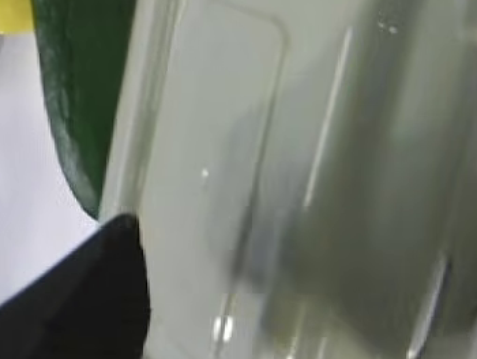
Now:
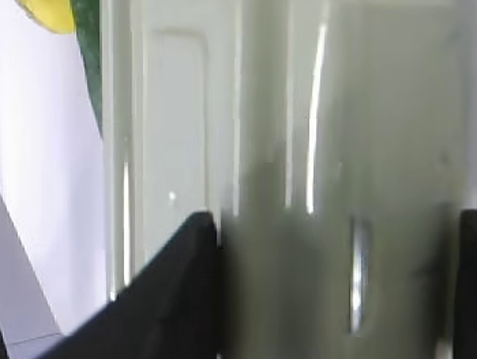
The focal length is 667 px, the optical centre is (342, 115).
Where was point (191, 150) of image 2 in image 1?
[224, 115]
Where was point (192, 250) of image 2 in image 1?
on the gripper
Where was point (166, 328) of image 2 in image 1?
on the gripper
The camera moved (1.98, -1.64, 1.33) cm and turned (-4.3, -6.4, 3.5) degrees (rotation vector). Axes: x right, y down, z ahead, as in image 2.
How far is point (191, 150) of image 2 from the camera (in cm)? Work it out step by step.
Same point in image 1: (224, 115)
Lens distortion: small
With the camera's turn undone = (224, 115) rotated by (4.3, 6.4, -3.5) degrees = (298, 70)
Shift in x = 298 − 191 = 107 px
Pixels from centre = 298 − 342 = -44 px
Depth = (focal length × move right − pixels from centre × move ahead) / shift = (667 × 1.98 − (-44) × 1.33) / 107 = (1320.66 − (-58.52)) / 107 = 1379.18 / 107 = 12.9 cm
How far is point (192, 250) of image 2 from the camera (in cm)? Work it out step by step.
Same point in image 1: it moves with the camera, so can't triangulate
Estimated depth ≈ 10.2 cm
